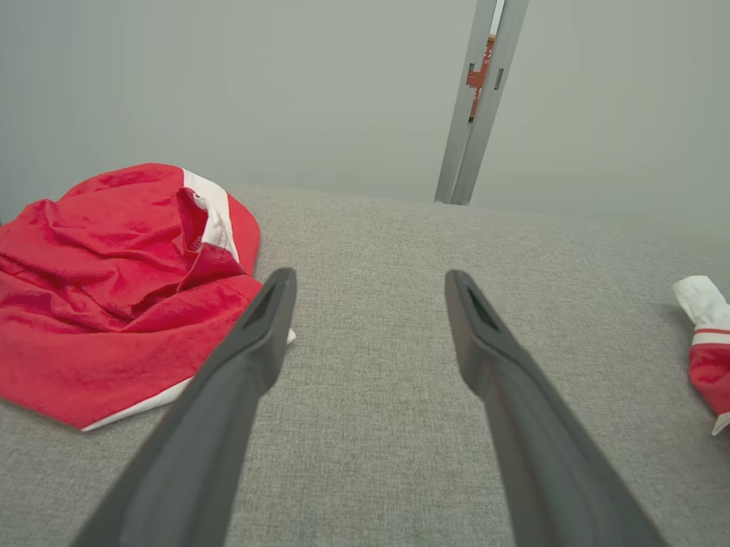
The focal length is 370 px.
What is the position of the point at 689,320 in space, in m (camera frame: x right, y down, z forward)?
(0.261, 0.038, 0.297)

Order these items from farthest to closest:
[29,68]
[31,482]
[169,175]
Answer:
[29,68] > [169,175] > [31,482]

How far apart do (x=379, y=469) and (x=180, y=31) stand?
71.2 cm

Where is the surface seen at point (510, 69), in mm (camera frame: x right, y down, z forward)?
(250, -351, 626)

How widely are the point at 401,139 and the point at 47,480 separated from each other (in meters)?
0.671

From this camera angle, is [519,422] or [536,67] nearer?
[519,422]

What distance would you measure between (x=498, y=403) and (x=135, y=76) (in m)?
0.792

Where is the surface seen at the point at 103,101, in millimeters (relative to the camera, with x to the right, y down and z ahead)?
(-477, -315, 646)

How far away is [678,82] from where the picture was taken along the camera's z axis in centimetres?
63.4

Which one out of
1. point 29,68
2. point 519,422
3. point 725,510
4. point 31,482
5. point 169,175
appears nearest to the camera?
point 519,422

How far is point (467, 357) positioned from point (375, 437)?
0.433 feet

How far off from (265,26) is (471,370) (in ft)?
2.247

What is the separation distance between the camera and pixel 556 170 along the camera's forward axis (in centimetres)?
73.0

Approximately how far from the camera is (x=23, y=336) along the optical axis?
0.199 m

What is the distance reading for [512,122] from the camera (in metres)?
0.679

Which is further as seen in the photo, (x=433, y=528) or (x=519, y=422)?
(x=433, y=528)

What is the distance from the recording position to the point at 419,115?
2.195 feet

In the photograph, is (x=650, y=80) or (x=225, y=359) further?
(x=650, y=80)

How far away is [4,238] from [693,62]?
95.8cm

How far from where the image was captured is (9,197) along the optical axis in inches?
29.58

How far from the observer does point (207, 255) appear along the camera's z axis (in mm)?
222

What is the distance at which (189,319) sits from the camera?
0.214 metres

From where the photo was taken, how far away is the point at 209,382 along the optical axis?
0.229ft
